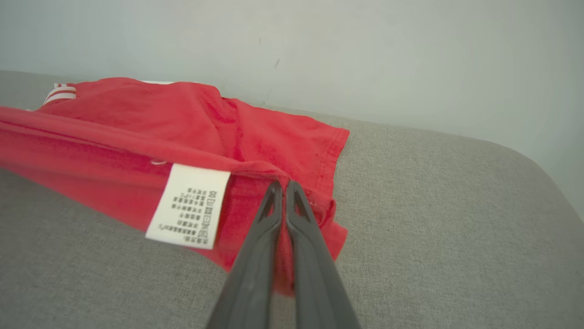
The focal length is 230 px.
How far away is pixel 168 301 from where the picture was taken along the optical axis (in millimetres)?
144

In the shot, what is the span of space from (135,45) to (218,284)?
1.651ft

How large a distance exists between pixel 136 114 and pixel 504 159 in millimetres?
462

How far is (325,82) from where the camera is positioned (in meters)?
0.421

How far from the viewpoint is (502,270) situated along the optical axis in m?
0.179

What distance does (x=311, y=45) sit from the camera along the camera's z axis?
37.8 centimetres

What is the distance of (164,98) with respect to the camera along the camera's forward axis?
28.1cm

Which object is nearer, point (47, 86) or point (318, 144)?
point (318, 144)

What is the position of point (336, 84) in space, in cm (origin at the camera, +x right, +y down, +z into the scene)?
(8.7, -14.7, 42.0)

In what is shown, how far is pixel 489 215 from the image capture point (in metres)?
0.216

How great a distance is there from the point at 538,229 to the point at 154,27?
626 millimetres

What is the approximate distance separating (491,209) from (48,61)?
0.897 meters

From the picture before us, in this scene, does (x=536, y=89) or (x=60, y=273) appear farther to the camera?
(x=536, y=89)

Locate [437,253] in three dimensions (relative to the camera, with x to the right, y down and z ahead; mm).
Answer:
(122, 75, 182)

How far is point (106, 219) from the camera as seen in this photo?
17.7 centimetres

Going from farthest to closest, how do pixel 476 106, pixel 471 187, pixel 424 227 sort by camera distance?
pixel 476 106, pixel 471 187, pixel 424 227

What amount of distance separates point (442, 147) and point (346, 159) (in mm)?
144

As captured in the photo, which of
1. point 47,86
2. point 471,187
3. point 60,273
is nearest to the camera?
point 60,273

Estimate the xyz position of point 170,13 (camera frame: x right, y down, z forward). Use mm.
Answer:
(-211, -262, 383)

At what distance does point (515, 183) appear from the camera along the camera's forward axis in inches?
10.12

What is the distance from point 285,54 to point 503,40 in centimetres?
33.7

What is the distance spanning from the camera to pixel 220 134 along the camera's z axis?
24.5 centimetres

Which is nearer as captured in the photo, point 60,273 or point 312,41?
point 60,273
